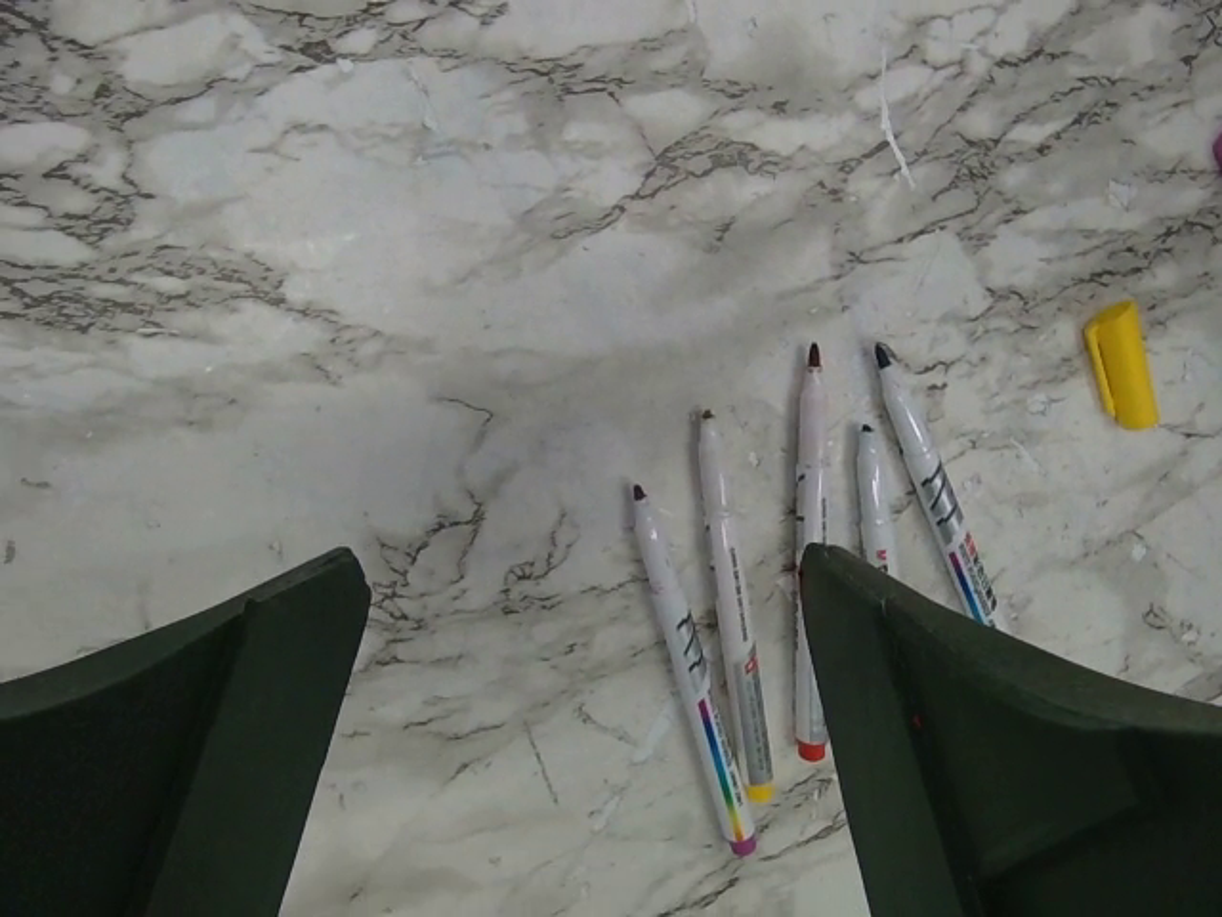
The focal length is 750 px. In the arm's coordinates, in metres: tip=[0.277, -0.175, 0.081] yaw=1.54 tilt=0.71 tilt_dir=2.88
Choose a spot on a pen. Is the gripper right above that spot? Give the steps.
Pen: at (676, 621)
Where the gripper would land: (544, 490)
Error right in the picture ≈ 0.038 m
Error up in the picture ≈ -0.041 m
Picture right, in the arm's axes = (cos(yaw), sin(yaw)) = (cos(1.54), sin(1.54)) = (0.031, 1.000)
Picture up, in the arm's axes = (-sin(yaw), cos(yaw)) = (-1.000, 0.031)
Move = error right * picture right + error up * picture up = 0.038 * (0.031, 1.000) + (-0.041) * (-1.000, 0.031) = (0.042, 0.037) m
New position = tip + move = (0.277, -0.175) + (0.042, 0.037) = (0.319, -0.138) m
Distance to move = sqrt(0.042^2 + 0.037^2) = 0.056 m
Lined up (within 0.02 m)? 0.056 >= 0.02, so no
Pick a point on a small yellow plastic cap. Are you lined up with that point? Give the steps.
Small yellow plastic cap: at (1114, 333)
Where the gripper would land: (544, 490)
Error right in the picture ≈ 0.179 m
Error up in the picture ≈ 0.044 m
Picture right, in the arm's axes = (cos(yaw), sin(yaw)) = (cos(1.54), sin(1.54)) = (0.031, 1.000)
Picture up, in the arm's axes = (-sin(yaw), cos(yaw)) = (-1.000, 0.031)
Move = error right * picture right + error up * picture up = 0.179 * (0.031, 1.000) + 0.044 * (-1.000, 0.031) = (-0.038, 0.180) m
New position = tip + move = (0.277, -0.175) + (-0.038, 0.180) = (0.239, 0.005) m
Distance to move = sqrt((-0.038)^2 + 0.180^2) = 0.184 m
Lined up (within 0.02 m)? 0.184 >= 0.02, so no
